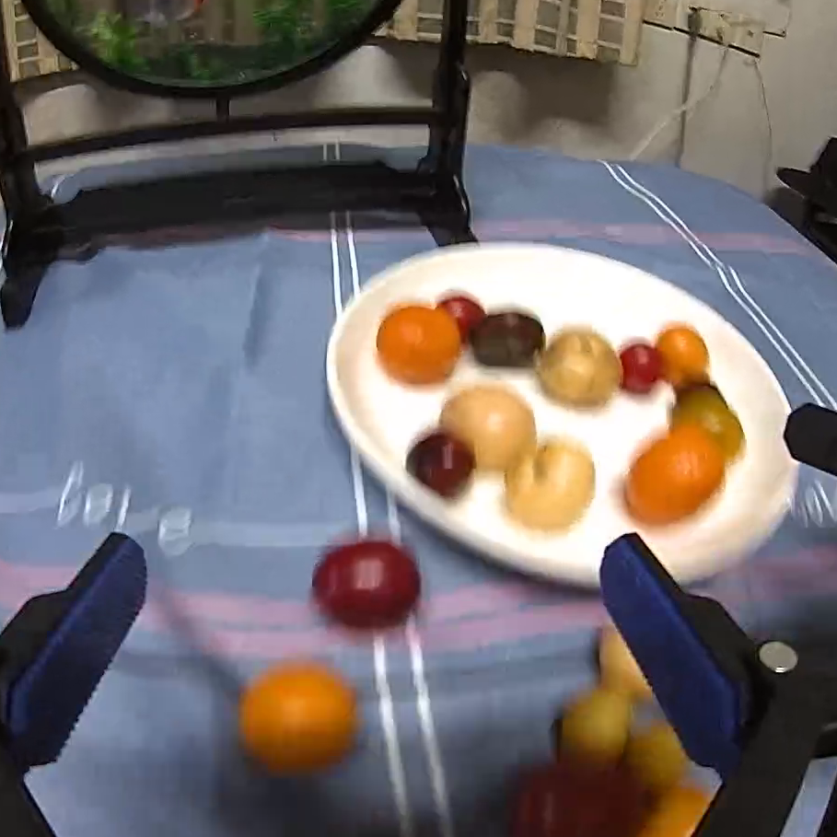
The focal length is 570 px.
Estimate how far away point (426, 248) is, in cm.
43.8
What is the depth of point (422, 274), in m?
0.346
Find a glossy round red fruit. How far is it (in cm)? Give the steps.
Location: (368, 582)
Opposite edges: (313, 584), (420, 584)
Apparent span = 420 - 313 = 107 px
Physical span ≈ 3.7 cm
Depth = focal length * physical span / apparent span = 570 * 3.7 / 107 = 19.7 cm
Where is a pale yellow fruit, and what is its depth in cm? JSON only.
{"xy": [598, 719], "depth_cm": 15.2}
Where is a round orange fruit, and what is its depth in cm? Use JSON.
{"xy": [296, 715], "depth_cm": 14.6}
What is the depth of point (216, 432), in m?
0.271
